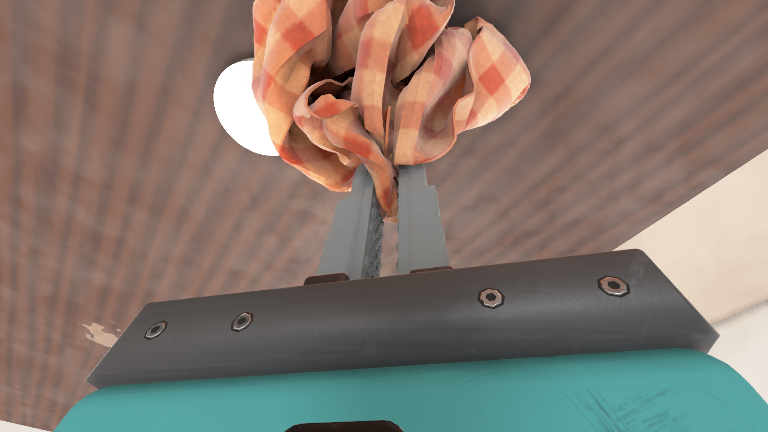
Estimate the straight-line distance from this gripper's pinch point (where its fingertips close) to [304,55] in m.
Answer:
0.076

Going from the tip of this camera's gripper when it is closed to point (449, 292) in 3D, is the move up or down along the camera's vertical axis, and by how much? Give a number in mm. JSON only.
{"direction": "down", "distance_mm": 33}

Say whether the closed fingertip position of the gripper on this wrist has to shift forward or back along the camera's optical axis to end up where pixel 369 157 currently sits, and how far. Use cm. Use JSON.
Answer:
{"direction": "back", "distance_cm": 3.2}

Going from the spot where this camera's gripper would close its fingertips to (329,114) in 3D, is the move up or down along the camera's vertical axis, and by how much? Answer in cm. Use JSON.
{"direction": "up", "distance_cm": 2.0}

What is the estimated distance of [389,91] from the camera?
0.145m

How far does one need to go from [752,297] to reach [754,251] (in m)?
0.319

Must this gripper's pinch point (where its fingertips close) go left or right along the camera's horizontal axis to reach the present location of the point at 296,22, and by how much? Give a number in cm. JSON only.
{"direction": "left", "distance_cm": 4.6}

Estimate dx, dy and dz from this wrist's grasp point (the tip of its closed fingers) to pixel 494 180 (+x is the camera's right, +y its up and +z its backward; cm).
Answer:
(8.9, 1.1, -11.4)

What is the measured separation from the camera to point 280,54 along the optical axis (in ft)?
0.488

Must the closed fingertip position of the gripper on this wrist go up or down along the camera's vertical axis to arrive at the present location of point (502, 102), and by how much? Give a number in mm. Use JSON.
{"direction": "up", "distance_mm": 44}

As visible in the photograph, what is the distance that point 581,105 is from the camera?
226 mm

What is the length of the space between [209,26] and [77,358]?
21.73 inches

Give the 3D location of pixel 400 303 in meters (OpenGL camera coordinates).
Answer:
(0.003, -0.017, -0.061)

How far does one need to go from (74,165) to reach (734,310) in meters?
2.267

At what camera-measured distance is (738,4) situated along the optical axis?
0.617ft

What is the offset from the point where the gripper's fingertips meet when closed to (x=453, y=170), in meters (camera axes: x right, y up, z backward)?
(0.054, 0.019, -0.110)

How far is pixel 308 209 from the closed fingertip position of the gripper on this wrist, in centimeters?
15.8

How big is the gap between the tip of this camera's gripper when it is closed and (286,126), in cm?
5.9

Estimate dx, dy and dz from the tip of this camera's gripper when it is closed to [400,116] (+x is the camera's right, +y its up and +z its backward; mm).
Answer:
(3, 22, 22)

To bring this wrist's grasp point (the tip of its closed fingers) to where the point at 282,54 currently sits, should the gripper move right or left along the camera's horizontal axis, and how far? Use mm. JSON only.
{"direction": "left", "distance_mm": 52}
